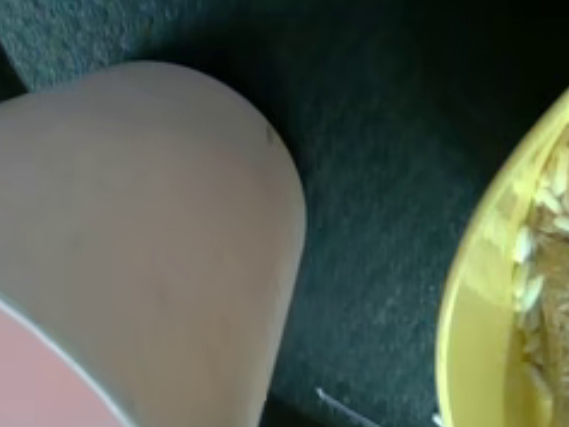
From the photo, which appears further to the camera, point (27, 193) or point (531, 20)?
point (531, 20)

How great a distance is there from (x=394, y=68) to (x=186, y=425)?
7.8 centimetres

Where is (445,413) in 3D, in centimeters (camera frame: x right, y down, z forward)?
(2.2, 2.7, 10.7)

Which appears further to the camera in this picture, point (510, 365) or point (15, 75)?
point (15, 75)

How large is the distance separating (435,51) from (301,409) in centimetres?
9.0

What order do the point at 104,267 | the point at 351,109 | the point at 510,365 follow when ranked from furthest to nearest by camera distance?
the point at 351,109
the point at 510,365
the point at 104,267

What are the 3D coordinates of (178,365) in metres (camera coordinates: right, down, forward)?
(-0.012, 0.017, 0.088)

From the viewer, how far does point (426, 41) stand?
13.4 centimetres

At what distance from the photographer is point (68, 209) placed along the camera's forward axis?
0.090 m

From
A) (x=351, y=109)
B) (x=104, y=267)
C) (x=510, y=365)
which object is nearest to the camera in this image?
(x=104, y=267)

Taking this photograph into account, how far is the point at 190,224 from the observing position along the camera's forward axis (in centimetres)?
10.6

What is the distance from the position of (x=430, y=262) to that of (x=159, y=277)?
0.245 ft

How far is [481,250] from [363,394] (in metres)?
0.083

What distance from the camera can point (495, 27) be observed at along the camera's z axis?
0.130 meters

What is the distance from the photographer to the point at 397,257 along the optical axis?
0.511ft

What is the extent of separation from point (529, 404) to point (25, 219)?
0.084m

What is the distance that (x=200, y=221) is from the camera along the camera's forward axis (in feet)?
0.353

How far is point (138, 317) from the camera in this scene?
0.282 ft

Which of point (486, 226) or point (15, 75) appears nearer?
point (486, 226)

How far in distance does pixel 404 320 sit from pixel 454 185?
1.30 inches

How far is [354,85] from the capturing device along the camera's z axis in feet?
0.464

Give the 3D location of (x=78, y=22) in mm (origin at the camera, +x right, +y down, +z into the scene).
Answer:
(-40, -37, 151)

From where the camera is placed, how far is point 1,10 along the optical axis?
15.4 cm
